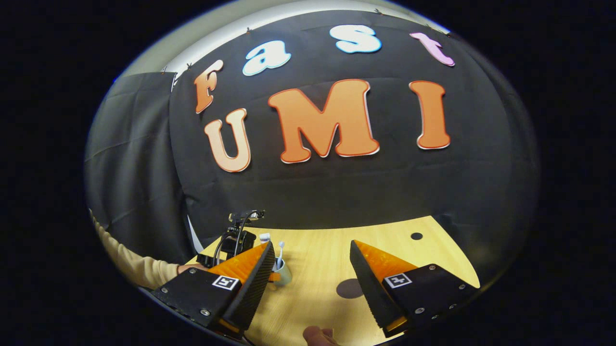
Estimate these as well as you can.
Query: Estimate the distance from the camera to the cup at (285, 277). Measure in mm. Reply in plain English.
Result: It's about 344 mm away.
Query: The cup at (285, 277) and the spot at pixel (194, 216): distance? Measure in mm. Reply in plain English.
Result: Close to 774 mm.
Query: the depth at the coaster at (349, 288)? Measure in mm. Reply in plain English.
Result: Roughly 293 mm.
